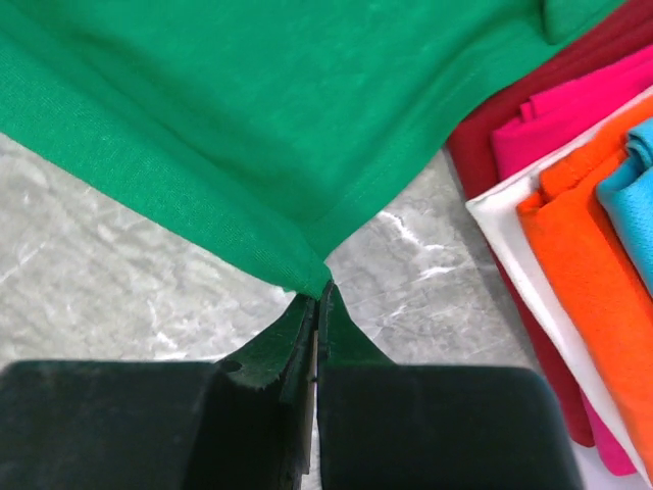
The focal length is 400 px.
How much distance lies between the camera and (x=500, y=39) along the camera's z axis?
0.620 feet

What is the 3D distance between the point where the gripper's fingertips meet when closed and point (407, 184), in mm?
88

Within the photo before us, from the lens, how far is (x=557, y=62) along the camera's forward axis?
18.9 cm

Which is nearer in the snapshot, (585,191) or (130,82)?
(585,191)

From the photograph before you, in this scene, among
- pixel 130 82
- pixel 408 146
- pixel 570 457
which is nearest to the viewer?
pixel 570 457

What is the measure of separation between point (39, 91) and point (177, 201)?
5.7 centimetres

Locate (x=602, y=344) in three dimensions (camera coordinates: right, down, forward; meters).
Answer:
(0.113, 0.043, 0.167)

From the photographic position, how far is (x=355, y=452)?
2.9cm

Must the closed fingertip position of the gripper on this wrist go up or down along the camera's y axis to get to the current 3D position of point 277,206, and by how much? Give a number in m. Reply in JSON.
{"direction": "up", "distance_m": 0.037}

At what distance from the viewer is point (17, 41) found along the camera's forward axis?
13.8cm

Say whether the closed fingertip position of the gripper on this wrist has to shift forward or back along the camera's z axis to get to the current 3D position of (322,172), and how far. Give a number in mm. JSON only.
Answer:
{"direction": "forward", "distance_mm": 50}

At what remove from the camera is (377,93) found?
0.190 m

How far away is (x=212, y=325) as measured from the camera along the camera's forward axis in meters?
0.226

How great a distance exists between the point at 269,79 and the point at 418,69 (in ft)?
0.228

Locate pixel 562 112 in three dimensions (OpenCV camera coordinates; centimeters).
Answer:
(10.3, -5.9, 17.9)

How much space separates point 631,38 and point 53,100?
0.242 meters

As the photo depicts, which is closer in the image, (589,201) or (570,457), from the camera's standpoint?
(570,457)

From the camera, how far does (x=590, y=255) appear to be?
0.494 ft

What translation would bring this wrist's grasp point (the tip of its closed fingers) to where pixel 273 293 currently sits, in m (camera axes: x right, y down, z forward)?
(-0.029, 0.010, 0.075)

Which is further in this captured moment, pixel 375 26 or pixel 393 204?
pixel 393 204

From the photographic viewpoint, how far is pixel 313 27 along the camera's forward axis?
0.176 metres

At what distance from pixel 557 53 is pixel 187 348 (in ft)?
0.810

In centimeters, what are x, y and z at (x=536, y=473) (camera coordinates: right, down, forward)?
(1.4, 1.6, 2.8)

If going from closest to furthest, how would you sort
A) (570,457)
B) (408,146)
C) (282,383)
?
(570,457) → (282,383) → (408,146)

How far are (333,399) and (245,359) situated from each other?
0.052 m

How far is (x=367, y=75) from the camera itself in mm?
186

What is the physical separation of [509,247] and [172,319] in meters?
0.179
